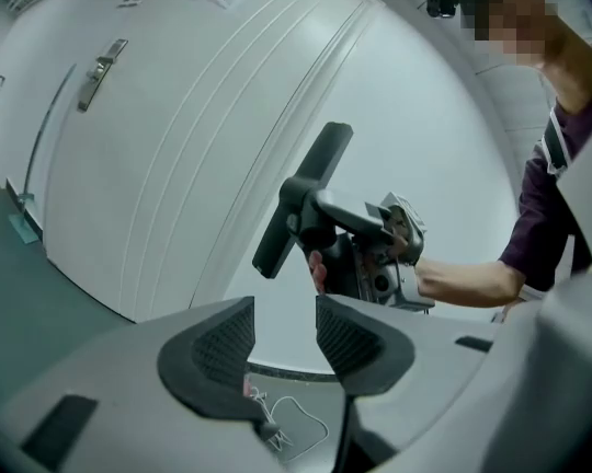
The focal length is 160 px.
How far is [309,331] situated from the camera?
0.740m

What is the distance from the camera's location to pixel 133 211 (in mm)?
421

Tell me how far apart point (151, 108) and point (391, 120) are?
0.910m

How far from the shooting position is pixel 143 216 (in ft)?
1.432

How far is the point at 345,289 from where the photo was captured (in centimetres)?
20.0

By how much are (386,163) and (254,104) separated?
21.35 inches

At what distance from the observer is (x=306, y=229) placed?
16.8 centimetres

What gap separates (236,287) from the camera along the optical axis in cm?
59.1

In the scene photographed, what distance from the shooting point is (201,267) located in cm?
53.8

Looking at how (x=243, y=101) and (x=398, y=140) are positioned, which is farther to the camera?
(x=398, y=140)

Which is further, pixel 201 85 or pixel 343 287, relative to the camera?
pixel 201 85

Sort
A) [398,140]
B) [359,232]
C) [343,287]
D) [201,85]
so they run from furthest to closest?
1. [398,140]
2. [201,85]
3. [343,287]
4. [359,232]

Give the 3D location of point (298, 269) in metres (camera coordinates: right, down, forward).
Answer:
(0.011, 0.127, 0.626)

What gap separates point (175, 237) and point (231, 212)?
21.7 cm

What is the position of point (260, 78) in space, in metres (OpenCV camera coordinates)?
(-0.114, -0.525, 0.401)

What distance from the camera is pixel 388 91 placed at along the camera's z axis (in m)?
0.502

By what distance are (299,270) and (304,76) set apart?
0.722 metres

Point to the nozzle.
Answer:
(303, 199)
